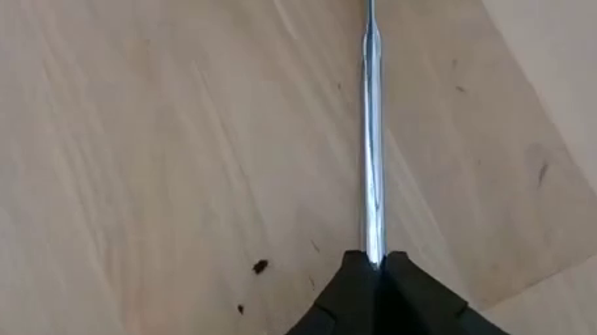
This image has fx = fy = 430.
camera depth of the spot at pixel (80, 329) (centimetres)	12.1
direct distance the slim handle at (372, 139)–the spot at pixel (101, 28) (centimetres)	9.5
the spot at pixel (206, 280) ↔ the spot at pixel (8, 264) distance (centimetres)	5.8
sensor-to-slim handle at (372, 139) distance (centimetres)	12.8
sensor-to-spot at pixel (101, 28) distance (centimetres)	14.6
